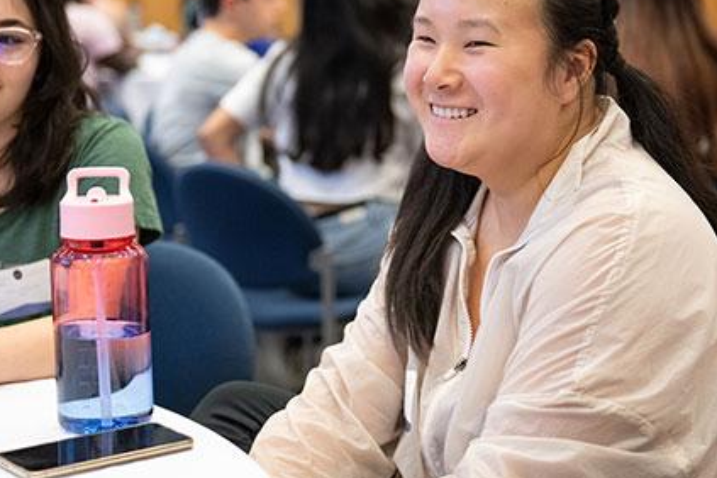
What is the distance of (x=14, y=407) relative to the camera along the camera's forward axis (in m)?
2.21

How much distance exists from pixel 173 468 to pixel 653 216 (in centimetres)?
73

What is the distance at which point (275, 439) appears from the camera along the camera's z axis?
7.63 feet

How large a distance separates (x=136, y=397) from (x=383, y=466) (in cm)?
45

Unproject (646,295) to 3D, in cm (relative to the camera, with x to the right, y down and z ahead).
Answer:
(39, 8, 193)

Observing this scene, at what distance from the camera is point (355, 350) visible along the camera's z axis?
2.38 meters

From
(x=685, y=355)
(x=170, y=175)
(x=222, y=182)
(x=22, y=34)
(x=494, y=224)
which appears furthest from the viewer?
(x=170, y=175)

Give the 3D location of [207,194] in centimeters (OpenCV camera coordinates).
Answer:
(-44, -13, 415)

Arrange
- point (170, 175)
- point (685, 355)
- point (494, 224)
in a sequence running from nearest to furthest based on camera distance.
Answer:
point (685, 355) → point (494, 224) → point (170, 175)

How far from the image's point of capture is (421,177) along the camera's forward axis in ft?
7.85

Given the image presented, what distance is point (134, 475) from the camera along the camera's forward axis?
6.13 ft

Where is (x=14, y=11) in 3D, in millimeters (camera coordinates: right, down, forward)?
(-661, -438, 2763)

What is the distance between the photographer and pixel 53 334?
2.35 meters

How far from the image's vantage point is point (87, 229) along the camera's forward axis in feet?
6.81

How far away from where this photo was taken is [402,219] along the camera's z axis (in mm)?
2396

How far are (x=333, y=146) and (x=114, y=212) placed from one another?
2.56m

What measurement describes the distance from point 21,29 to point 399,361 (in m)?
1.02

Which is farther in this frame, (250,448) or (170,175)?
(170,175)

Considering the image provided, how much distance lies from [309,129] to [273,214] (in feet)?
1.81

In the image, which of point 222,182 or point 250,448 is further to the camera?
point 222,182

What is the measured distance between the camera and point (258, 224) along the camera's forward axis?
419 cm

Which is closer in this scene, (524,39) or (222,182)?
(524,39)

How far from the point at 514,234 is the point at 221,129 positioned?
122 inches
